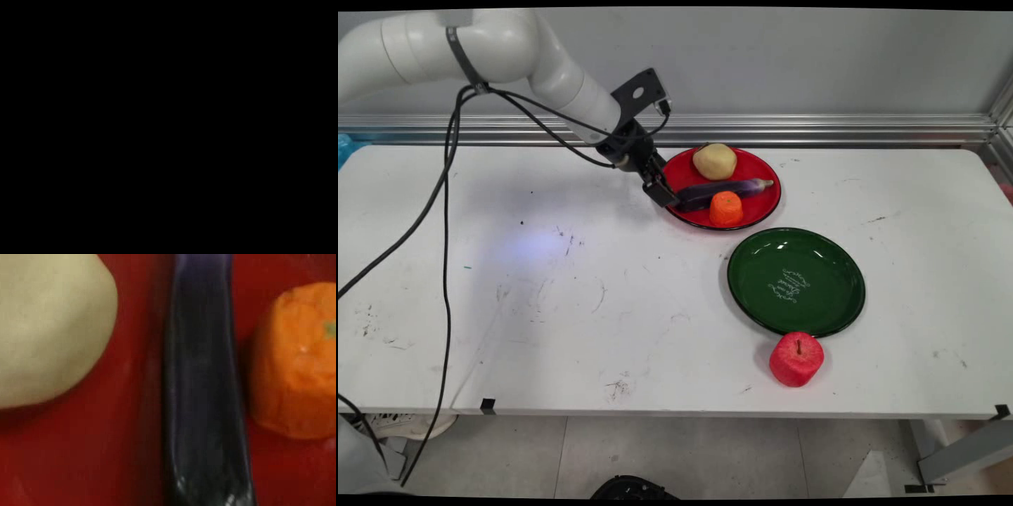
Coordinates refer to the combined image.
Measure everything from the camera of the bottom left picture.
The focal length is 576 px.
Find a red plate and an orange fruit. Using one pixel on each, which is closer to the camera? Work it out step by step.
Red plate: at (67, 469), depth ≈ 28.1 cm
Orange fruit: at (318, 359), depth ≈ 22.6 cm
Compare the depths: 22.6 < 28.1
Answer: orange fruit
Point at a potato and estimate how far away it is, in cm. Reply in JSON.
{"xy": [27, 317], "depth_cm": 23.8}
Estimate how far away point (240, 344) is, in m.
0.286
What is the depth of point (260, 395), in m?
0.246
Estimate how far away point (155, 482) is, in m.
0.273
